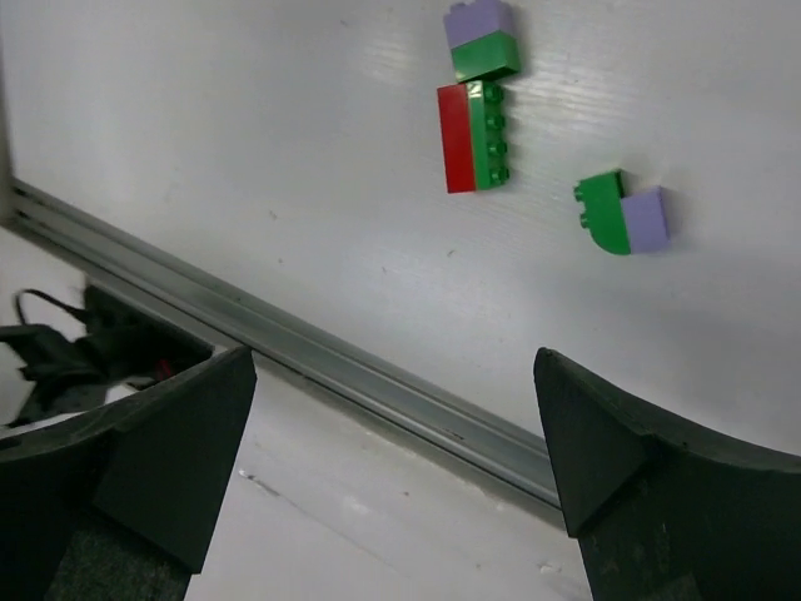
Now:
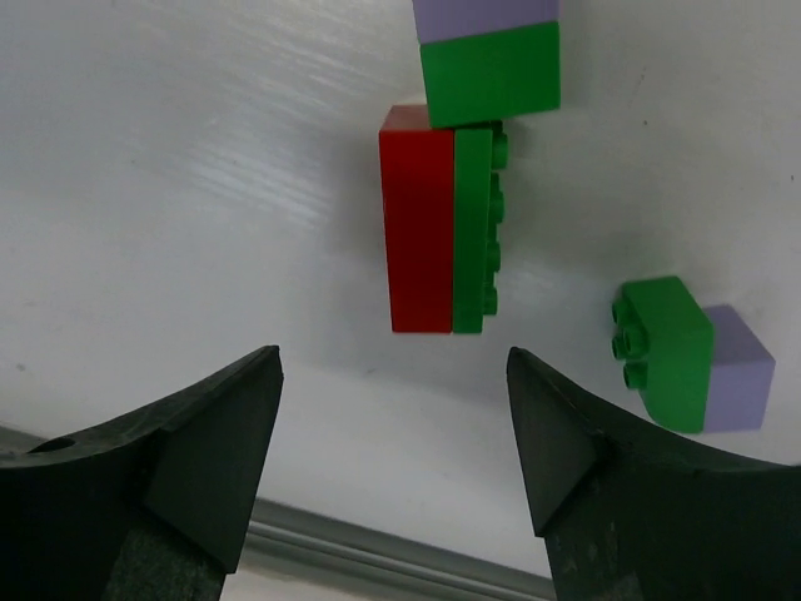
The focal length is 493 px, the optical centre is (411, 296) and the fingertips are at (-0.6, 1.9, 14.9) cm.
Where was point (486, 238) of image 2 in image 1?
[486, 146]
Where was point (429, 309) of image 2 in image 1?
[464, 178]
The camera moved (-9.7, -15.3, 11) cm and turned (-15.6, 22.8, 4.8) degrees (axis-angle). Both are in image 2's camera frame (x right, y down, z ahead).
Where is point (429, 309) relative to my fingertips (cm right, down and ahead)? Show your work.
Same point in image 1: (464, 178)
Lens distortion: small
Corrected for the turn = (464, 178) rotated by (15.6, -22.8, -4.8) degrees = (238, 15)
Parallax in y = 15 - 309 = -294 px
Pixels from centre = 15 - 296 = -281 px
Depth = (focal length * move down - pixels from centre * move ahead) / parallax = (493 * (-15.3) - (-281) * 11) / (-294) = (-7542.9 - (-3091)) / (-294) = -4451.9 / (-294) = 15.1 cm
Right of the camera = (x - centre x) * depth / focal length = (429 - 411) * 15.1 / 493 = 0.6 cm
Down from the camera = (y - centre y) * depth / focal length = (309 - 296) * 15.1 / 493 = 0.4 cm
From the fingertips = (right, down, depth) - fingertips = (0.6, 0.4, 15.1) - (-0.6, 1.9, 14.9) = (1.2, -1.5, 0.2) cm
Is that point where the fingertips would close? maybe
